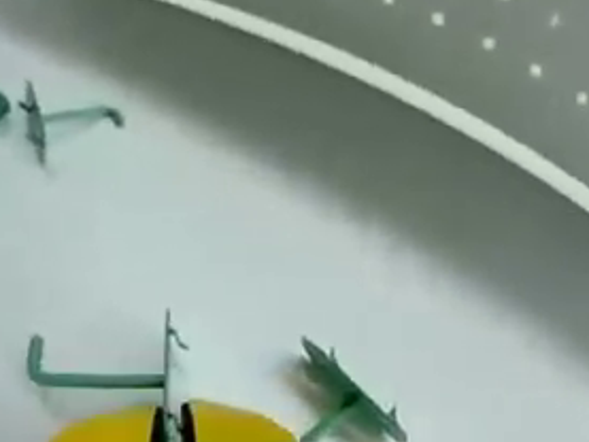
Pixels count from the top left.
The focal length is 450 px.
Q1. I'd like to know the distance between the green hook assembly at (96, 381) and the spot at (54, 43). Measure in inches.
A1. 8.2 in

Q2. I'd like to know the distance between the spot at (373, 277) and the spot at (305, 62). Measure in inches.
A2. 5.1 in

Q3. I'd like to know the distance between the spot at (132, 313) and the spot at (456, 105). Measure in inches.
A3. 6.9 in

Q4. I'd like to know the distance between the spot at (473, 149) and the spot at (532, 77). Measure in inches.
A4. 1.9 in

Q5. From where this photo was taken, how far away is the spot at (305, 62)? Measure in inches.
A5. 9.2 in

